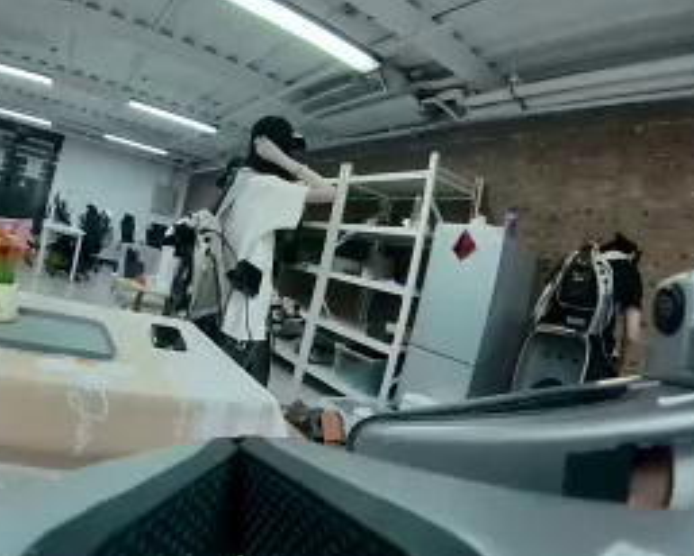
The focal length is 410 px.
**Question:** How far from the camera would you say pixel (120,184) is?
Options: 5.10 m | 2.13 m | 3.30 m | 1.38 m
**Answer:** 5.10 m

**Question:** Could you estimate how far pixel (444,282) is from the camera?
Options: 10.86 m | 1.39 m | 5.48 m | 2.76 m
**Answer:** 2.76 m

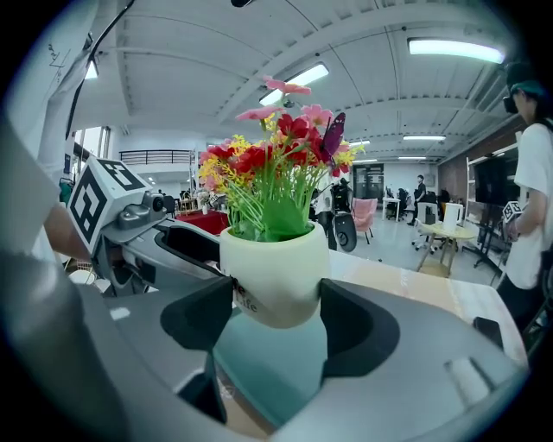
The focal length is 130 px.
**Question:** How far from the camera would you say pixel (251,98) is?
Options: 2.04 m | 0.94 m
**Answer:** 2.04 m

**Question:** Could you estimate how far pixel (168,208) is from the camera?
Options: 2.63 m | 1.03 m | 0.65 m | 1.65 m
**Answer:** 2.63 m

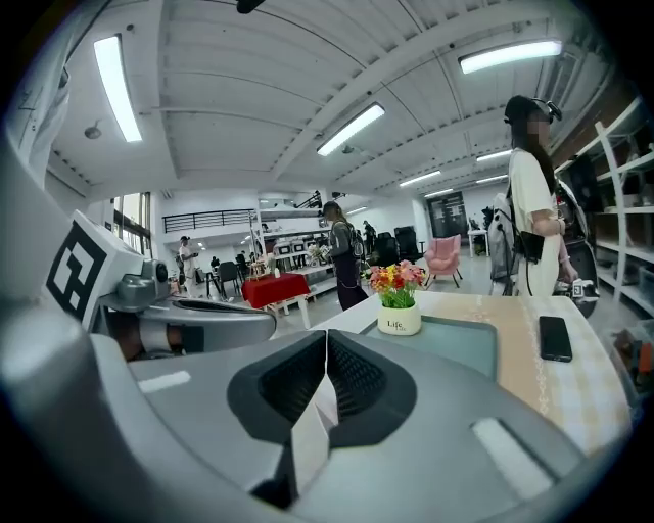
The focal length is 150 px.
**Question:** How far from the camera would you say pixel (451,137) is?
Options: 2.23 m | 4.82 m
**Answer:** 2.23 m

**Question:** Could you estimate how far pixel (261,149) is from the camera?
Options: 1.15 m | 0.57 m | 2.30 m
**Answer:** 2.30 m

